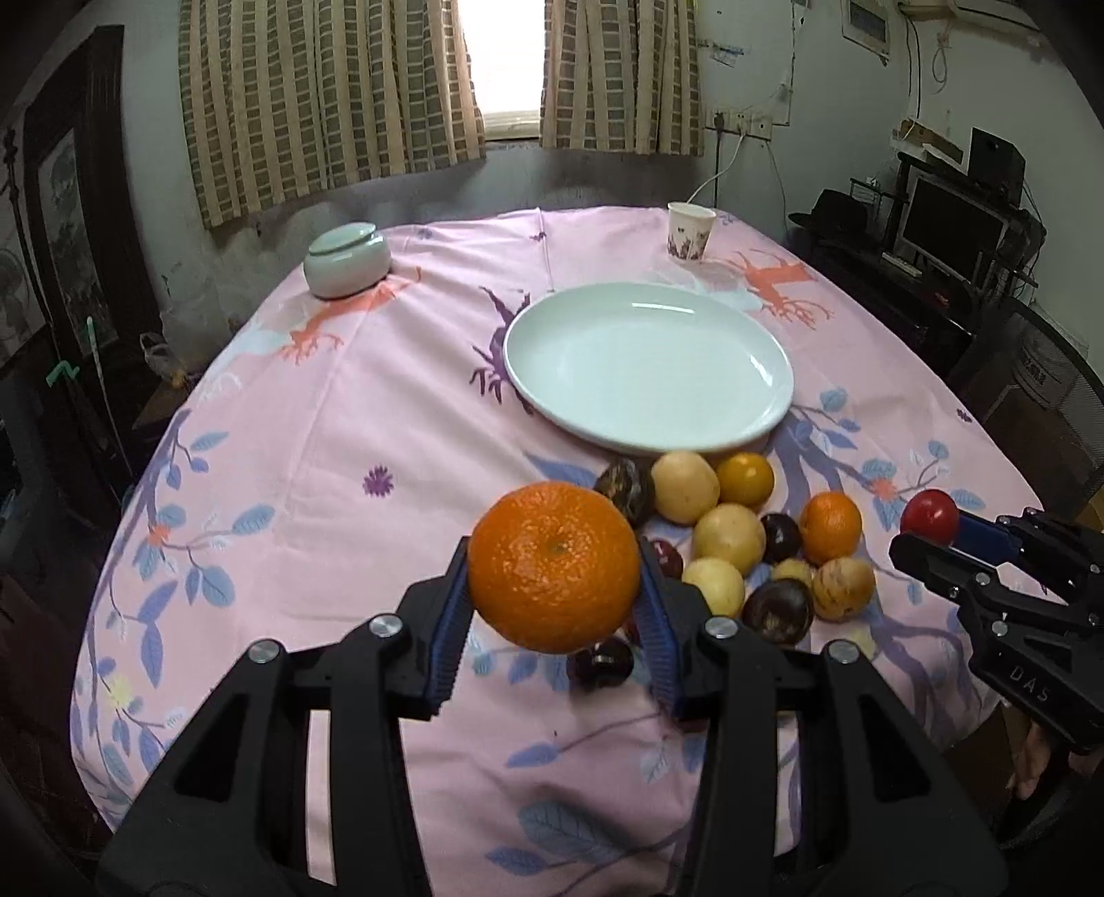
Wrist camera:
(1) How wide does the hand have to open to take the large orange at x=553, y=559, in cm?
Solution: 4.0 cm
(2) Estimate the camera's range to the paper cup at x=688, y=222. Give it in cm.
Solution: 51.4 cm
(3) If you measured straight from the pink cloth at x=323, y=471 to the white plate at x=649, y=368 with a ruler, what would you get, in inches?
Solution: 11.5 in
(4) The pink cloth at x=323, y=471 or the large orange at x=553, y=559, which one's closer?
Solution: the large orange
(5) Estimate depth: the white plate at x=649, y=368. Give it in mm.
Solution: 372 mm
